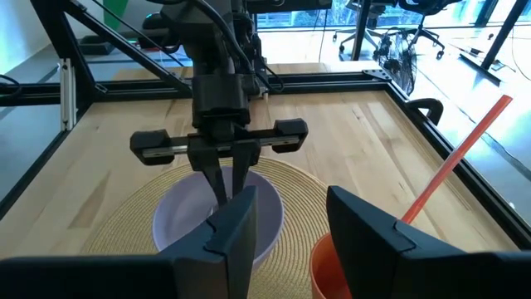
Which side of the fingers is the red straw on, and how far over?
Right 13.2 cm
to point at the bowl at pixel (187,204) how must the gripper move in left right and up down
Left 11.8 cm, down 13.2 cm
